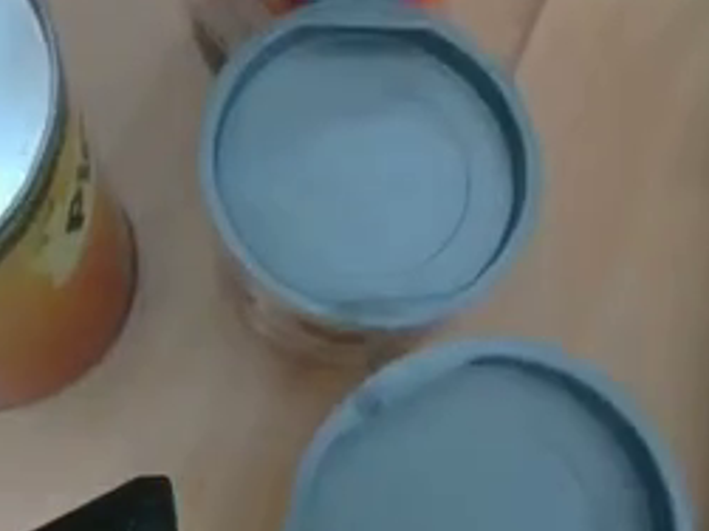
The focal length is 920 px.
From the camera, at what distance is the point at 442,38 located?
0.600ft

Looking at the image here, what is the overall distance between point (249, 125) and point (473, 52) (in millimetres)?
46

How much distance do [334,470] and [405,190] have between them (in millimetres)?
64

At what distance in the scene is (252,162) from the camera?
0.18 metres

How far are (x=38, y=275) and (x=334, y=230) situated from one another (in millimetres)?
56

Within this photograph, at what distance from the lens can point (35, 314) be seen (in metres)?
0.16

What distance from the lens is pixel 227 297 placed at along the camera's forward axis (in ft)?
0.73

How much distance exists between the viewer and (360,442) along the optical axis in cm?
13.9

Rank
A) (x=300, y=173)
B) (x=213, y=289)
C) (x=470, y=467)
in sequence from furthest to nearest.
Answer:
1. (x=213, y=289)
2. (x=300, y=173)
3. (x=470, y=467)

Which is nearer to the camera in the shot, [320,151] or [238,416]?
[320,151]

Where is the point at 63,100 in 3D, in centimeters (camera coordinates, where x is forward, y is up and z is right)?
(13.1, 2.2, -3.9)

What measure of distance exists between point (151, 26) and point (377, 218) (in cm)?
9.4

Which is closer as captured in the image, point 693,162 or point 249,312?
point 249,312

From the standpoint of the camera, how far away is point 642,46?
254 mm

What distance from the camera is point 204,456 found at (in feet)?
0.70

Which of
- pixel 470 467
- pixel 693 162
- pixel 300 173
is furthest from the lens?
pixel 693 162

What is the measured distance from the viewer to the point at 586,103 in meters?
0.25

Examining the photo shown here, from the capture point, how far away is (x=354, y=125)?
0.18 meters

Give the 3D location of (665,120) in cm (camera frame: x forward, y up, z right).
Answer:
(24.9, 3.9, 8.5)

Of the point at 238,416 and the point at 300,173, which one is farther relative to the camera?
the point at 238,416

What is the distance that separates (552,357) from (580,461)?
0.02m

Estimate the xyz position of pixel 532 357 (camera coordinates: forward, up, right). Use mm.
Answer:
(143, -15, 28)
